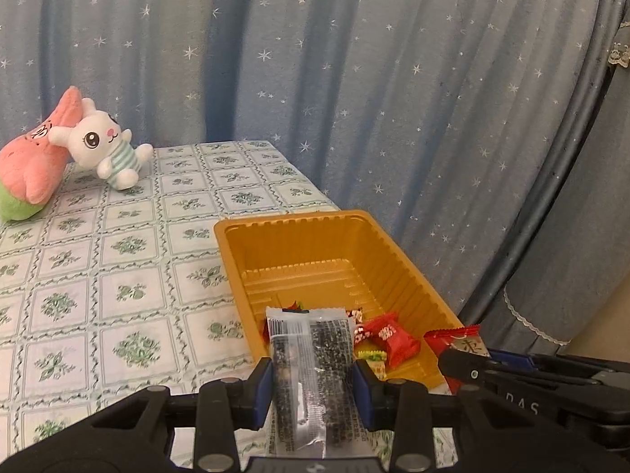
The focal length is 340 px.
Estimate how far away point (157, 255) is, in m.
0.41
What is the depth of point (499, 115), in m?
0.89
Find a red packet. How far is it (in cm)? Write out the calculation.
Position in the image: (385, 332)
Edge pixels: (377, 316), (406, 359)
Span in the image = √((406 − 377)² + (359 − 316)²) = 52 px
True span ≈ 5.9 cm
Depth = focal length × true span / span in the image = 340 × 5.9 / 52 = 38.6 cm
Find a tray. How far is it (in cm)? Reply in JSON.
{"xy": [320, 260], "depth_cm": 46.8}
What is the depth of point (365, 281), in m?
0.45
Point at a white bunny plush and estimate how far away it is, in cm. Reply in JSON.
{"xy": [96, 142], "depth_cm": 43.7}
